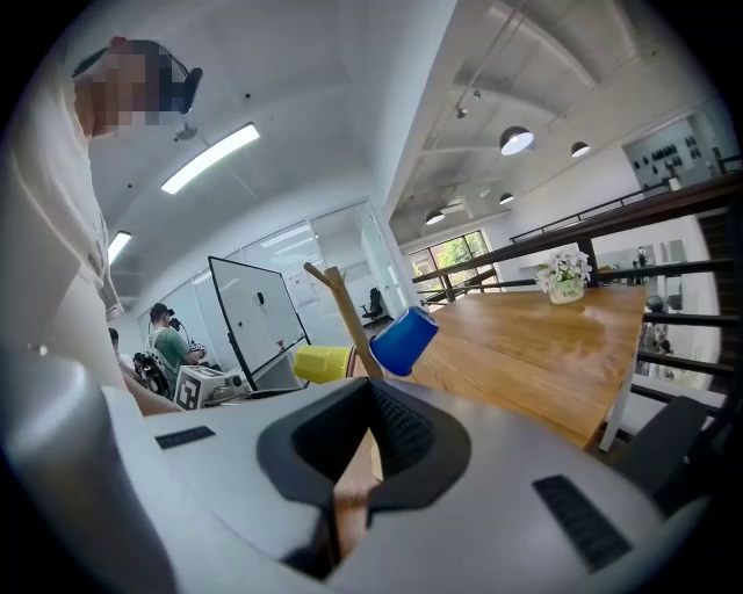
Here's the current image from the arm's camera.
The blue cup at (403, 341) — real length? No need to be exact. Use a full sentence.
Judging from the image, the blue cup at (403, 341) is about 0.08 metres long.
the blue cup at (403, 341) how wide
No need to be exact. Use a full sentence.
The true width of the blue cup at (403, 341) is 0.05 metres.
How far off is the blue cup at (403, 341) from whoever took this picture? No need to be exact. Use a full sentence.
The blue cup at (403, 341) lies at roughly 0.20 metres from the camera.
